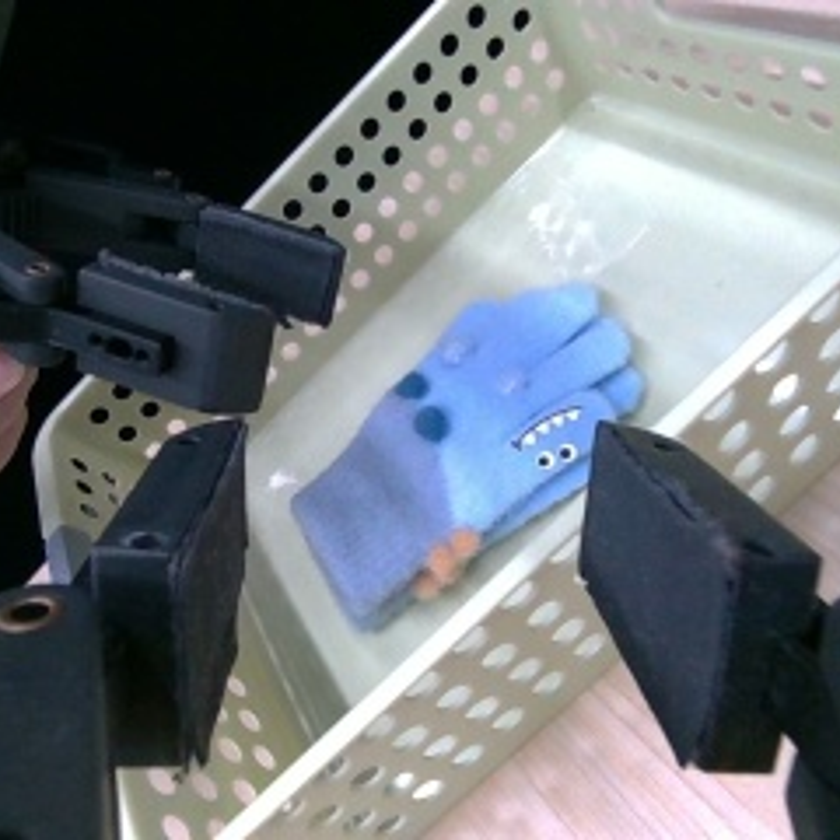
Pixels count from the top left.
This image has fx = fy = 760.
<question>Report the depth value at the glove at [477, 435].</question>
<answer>Approx. 25.7 centimetres.</answer>
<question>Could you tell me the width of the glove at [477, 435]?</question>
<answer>Approx. 6.9 centimetres.</answer>
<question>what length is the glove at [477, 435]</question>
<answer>Approx. 13.5 centimetres.</answer>
